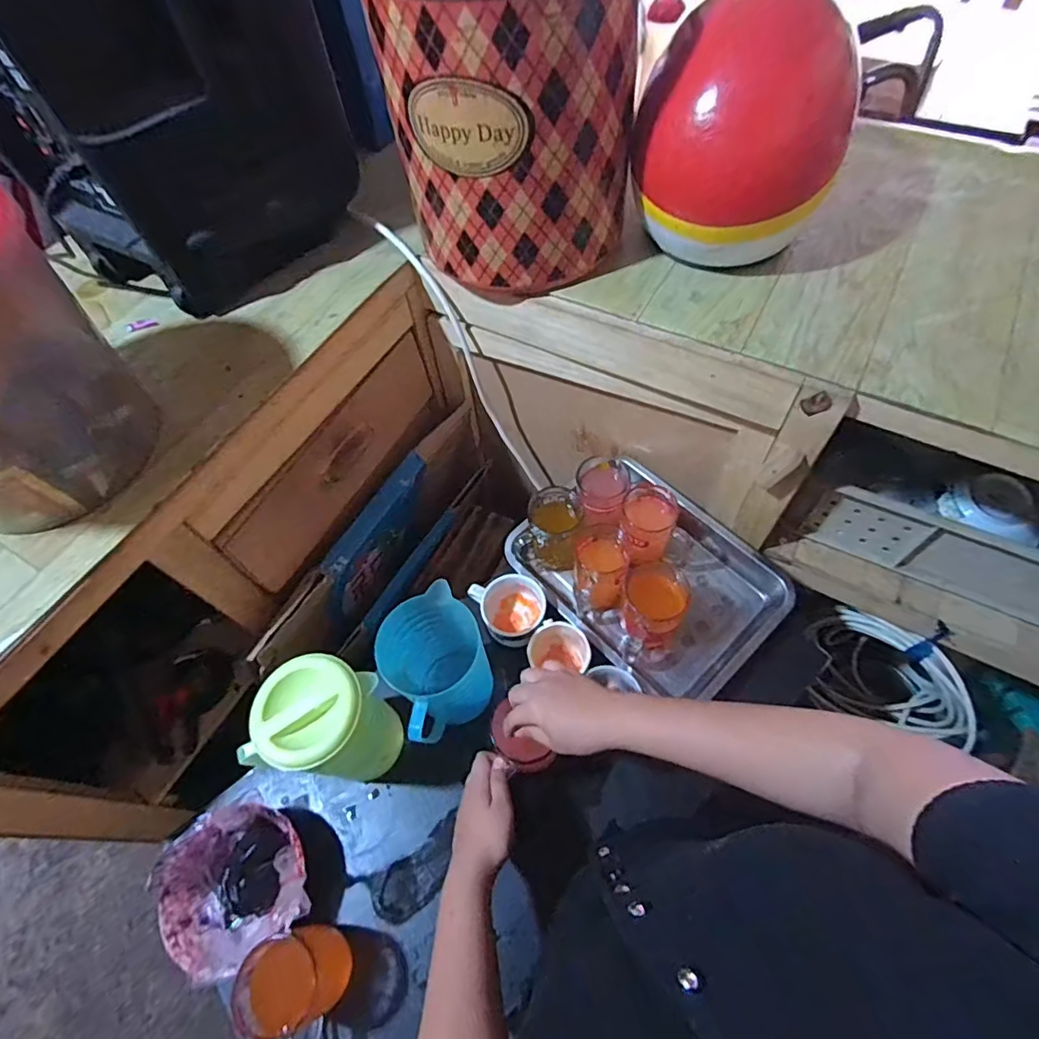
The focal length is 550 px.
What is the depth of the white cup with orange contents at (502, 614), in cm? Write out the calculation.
Endpoints: (491, 580), (525, 644)
Real size ~ 9.8 cm
Size in pixels = sqrt((525 - 491)**2 + (644 - 580)**2) = 72 px
Distance from the camera = focal length * real size / size in pixels = 550 * 9.8 / 72 = 74.9 cm
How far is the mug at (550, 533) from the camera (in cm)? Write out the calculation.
Endpoints: (558, 486), (548, 569)
Real size ~ 11.8 cm
Size in pixels = sqrt((558 - 548)**2 + (569 - 486)**2) = 84 px
Distance from the camera = focal length * real size / size in pixels = 550 * 11.8 / 84 = 77.3 cm
